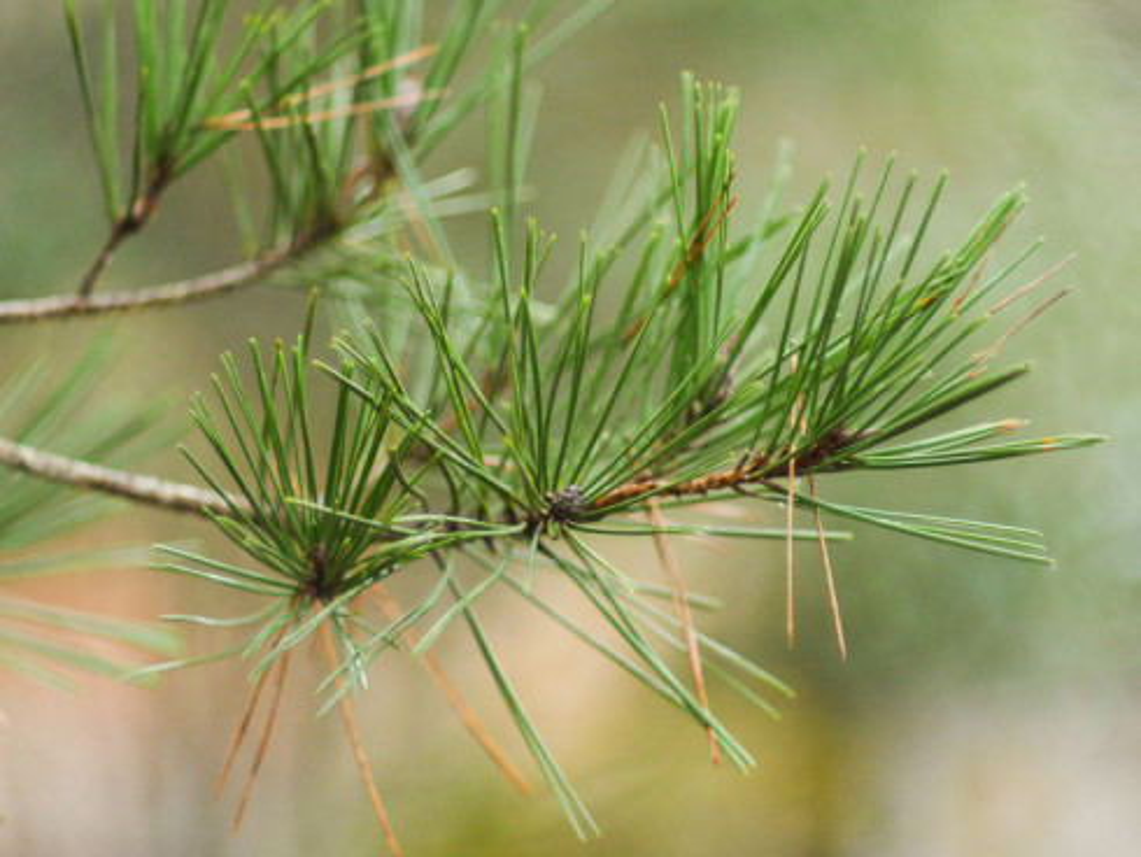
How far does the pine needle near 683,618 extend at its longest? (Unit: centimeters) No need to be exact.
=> About 8 centimeters, I think.
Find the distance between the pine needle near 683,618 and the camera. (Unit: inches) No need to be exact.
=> It's roughly 20 inches from the lens.
